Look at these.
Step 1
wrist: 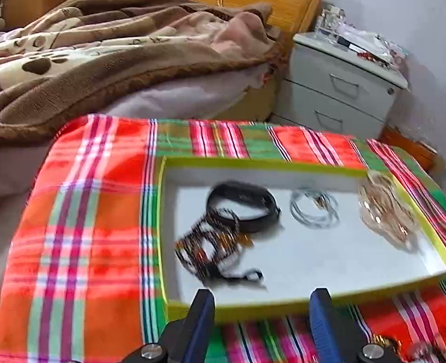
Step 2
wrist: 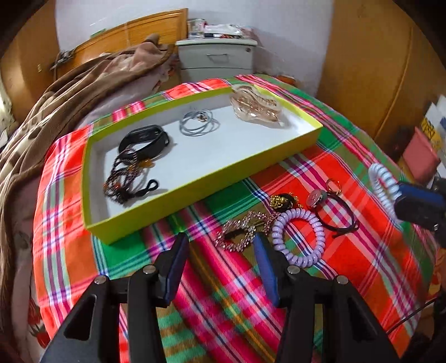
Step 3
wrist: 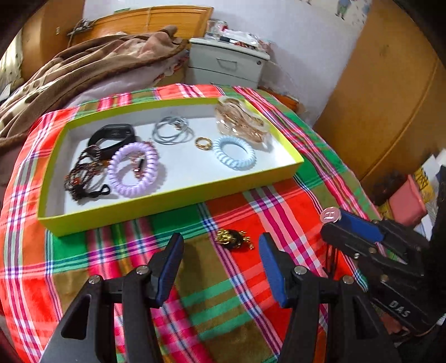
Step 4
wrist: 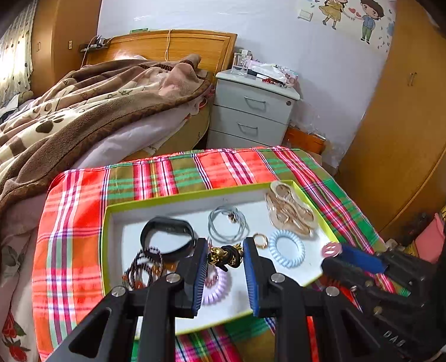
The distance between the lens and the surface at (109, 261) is 15 cm.
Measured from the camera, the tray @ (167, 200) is 22 cm away.
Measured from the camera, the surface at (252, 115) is 84 cm away.
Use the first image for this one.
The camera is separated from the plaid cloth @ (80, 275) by 19 cm.
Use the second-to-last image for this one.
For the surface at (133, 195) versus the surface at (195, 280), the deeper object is the surface at (133, 195).
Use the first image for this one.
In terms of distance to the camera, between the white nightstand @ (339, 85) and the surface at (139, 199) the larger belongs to the white nightstand @ (339, 85).
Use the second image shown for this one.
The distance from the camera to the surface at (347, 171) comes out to 18 cm.
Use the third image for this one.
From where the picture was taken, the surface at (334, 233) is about 11 cm away.
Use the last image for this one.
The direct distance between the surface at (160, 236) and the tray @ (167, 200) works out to 5 cm.
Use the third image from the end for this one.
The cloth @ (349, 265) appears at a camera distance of 11 cm.
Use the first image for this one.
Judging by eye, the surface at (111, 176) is 27 cm from the camera.
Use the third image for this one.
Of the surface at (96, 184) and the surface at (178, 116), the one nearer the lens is the surface at (96, 184).
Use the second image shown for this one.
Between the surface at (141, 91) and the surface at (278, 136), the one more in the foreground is the surface at (278, 136).
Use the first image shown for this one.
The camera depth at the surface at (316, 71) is 87 cm.
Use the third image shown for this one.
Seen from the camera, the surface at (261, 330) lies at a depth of 10 cm.
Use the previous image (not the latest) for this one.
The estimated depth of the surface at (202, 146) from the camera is 20 cm.
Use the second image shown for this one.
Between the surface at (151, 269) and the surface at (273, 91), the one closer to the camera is the surface at (151, 269).
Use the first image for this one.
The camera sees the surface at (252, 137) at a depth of 37 cm.
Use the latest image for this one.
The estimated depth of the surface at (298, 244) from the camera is 22 cm.
